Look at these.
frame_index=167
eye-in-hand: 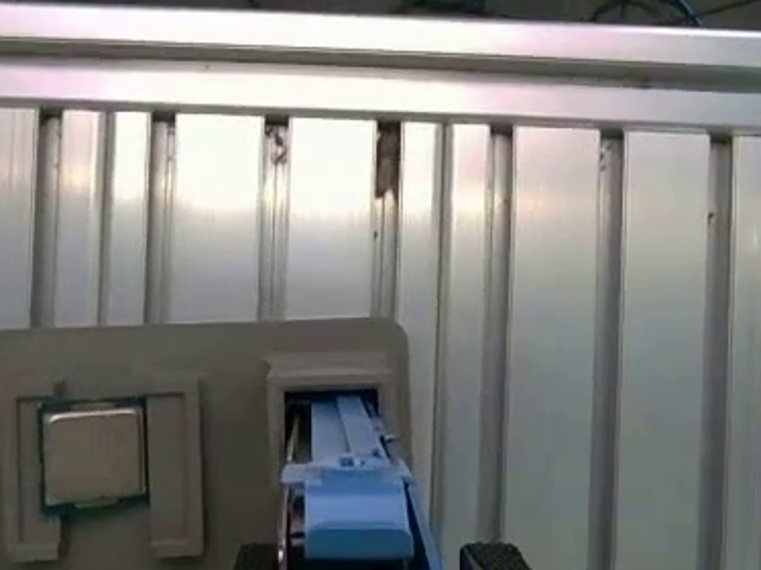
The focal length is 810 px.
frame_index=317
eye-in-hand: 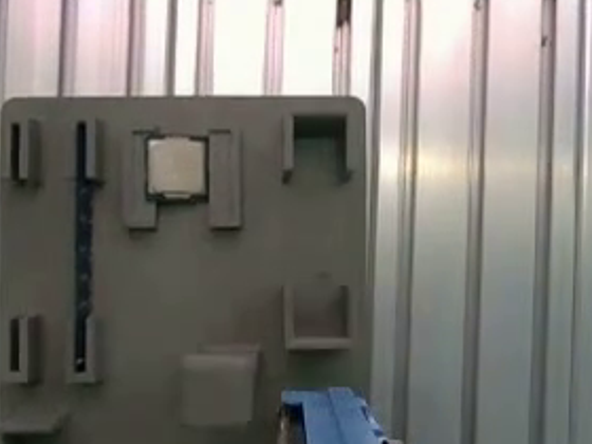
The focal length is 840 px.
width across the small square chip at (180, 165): 3.3 cm.
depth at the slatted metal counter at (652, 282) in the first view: 28.9 cm.
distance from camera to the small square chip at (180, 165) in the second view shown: 46.9 cm.
